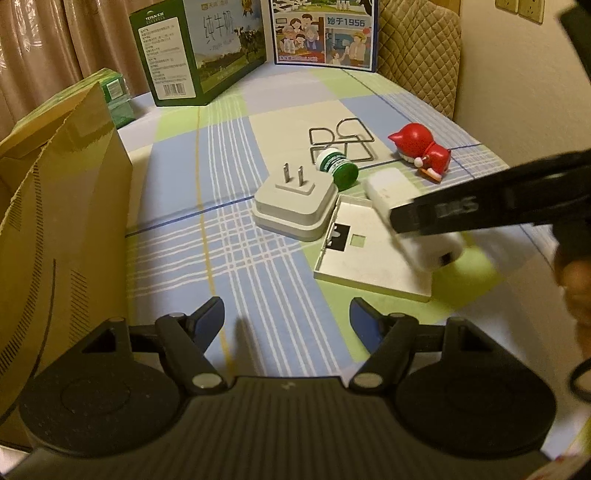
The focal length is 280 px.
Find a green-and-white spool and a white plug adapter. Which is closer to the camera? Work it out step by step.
Green-and-white spool: pixel (331, 160), depth ≈ 25.3 cm
White plug adapter: pixel (292, 205), depth ≈ 21.7 cm
Depths: 21.7 < 25.3
Answer: white plug adapter
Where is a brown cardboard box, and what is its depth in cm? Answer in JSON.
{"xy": [64, 162], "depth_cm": 14.0}
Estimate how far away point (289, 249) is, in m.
0.223
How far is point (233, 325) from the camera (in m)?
0.183
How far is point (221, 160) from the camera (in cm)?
31.2
